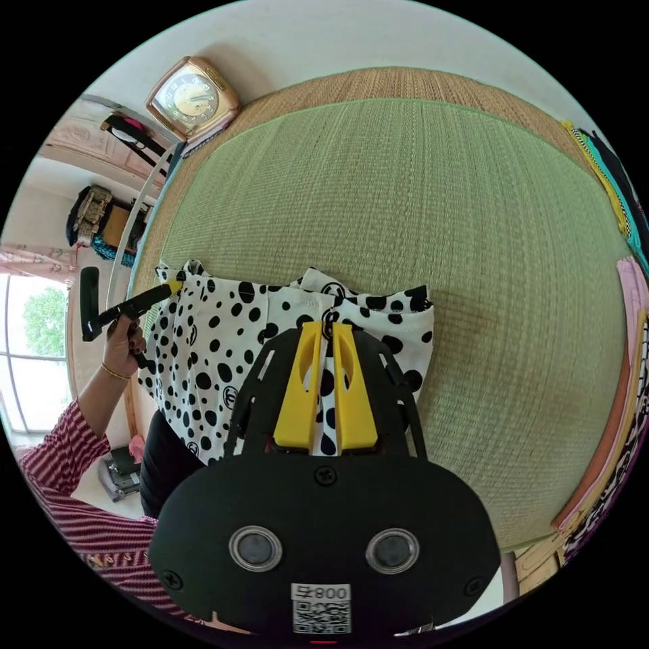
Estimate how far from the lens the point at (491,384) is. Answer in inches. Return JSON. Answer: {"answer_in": 6.1}
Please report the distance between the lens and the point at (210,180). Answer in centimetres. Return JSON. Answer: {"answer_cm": 37.1}
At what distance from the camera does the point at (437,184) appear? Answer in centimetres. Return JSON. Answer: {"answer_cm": 18.3}
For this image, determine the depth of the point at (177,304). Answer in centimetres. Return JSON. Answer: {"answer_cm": 32.8}
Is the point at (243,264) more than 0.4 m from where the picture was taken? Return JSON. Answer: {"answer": false}
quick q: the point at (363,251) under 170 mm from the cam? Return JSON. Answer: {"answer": false}
